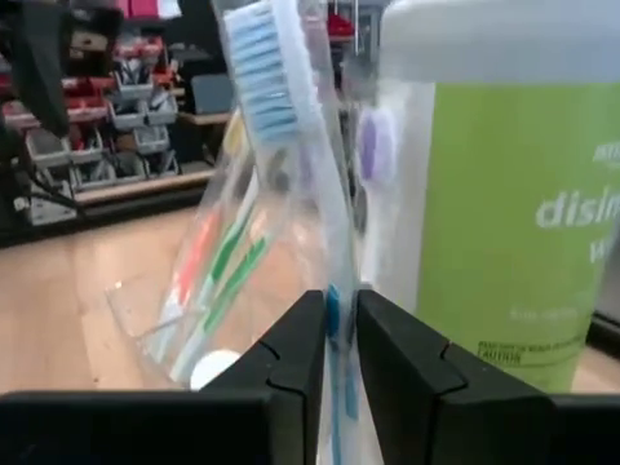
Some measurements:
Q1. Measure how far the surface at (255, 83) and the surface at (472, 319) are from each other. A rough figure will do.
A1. Approx. 5 inches

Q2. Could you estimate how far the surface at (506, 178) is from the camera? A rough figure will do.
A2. Approx. 6 inches

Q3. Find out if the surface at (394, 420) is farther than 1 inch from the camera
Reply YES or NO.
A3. YES

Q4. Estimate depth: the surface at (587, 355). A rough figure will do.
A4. Approx. 11 inches

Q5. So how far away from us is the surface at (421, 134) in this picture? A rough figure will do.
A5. Approx. 6 inches

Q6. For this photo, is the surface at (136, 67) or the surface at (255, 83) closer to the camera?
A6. The surface at (255, 83)

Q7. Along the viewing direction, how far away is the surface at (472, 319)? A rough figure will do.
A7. Approx. 7 inches

